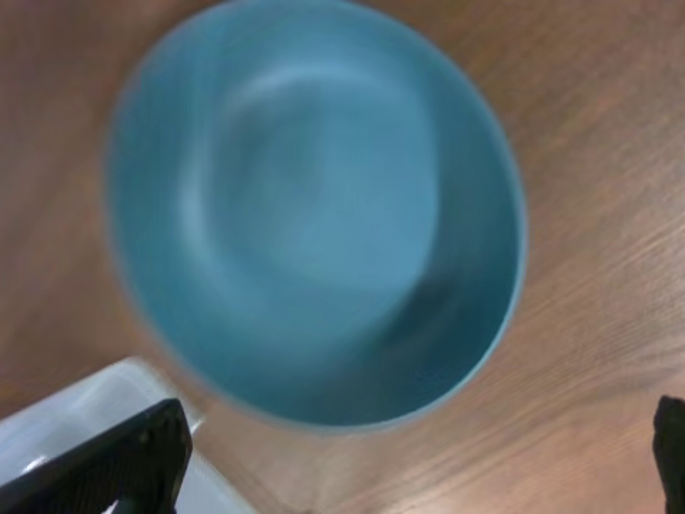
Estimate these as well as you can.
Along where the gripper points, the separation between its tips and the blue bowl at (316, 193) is 16.8cm.
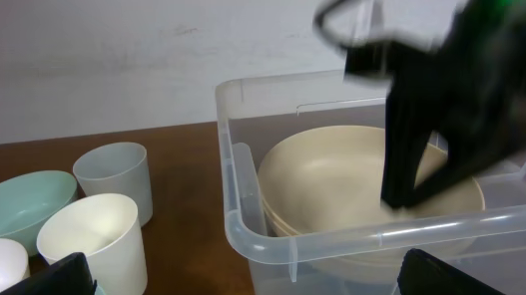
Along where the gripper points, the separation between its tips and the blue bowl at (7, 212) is 25.5cm.
